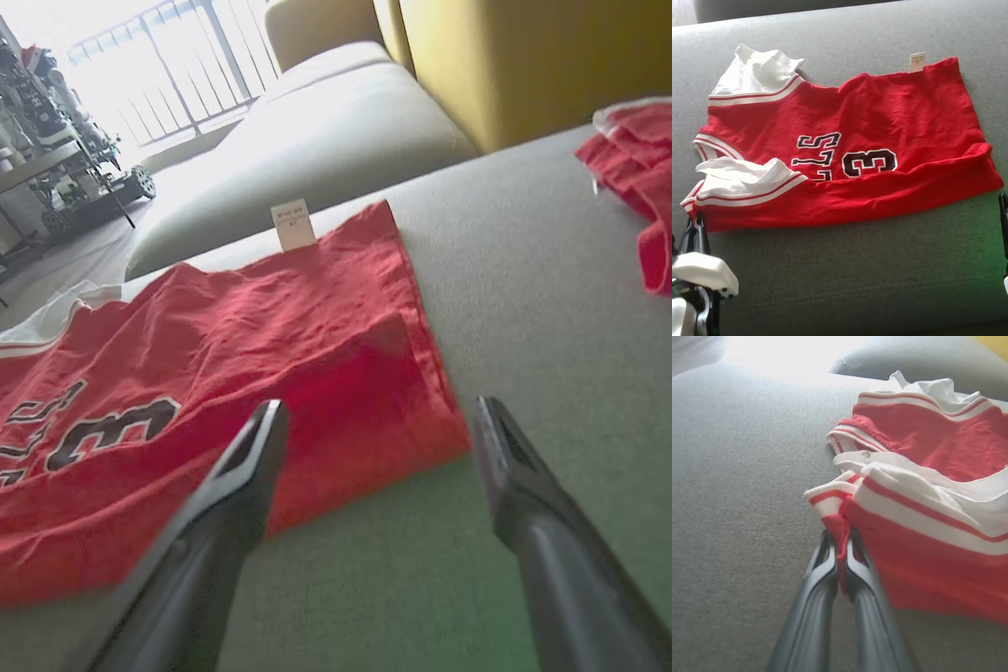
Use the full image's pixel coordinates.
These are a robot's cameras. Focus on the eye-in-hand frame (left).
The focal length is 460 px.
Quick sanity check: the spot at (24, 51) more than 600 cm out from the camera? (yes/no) No
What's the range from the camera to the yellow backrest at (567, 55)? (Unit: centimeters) 49.8 cm
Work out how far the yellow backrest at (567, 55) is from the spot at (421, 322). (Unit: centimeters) 45.0 cm
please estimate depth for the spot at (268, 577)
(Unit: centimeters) 16.6 cm
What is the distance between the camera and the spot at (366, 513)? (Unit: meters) 0.170 m
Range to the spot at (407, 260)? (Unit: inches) 11.4 in
